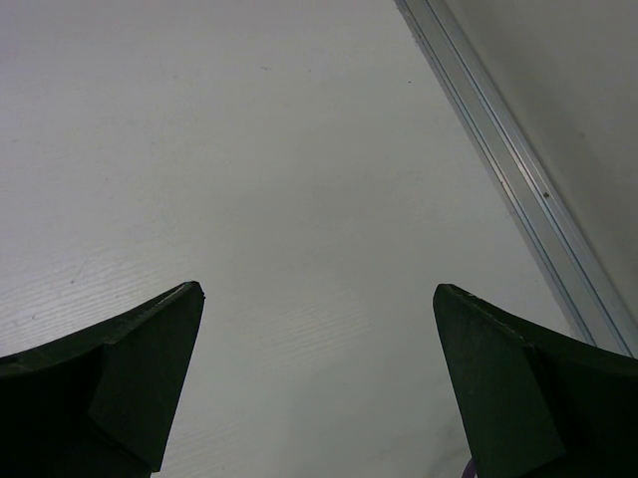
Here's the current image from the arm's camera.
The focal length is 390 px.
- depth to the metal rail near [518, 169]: 405 millimetres
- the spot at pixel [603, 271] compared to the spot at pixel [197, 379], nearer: the spot at pixel [197, 379]
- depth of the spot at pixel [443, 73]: 436 millimetres
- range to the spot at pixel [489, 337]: 99 millimetres
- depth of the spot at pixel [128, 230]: 320 millimetres
